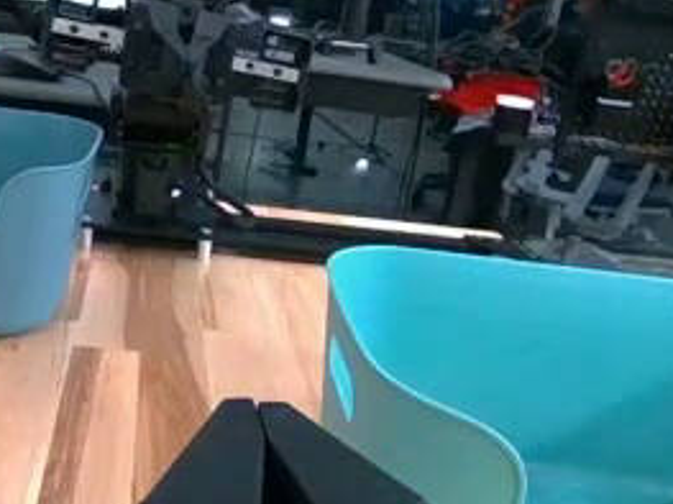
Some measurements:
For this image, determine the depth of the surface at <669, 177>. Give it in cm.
It's 354.6cm away.
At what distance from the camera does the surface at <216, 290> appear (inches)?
Depth: 26.9in.
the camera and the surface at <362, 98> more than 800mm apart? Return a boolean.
true
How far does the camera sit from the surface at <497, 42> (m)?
It's 2.950m away.
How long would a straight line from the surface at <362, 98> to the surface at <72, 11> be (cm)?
That's roughly 65.0cm.
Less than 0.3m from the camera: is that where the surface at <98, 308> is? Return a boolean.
false
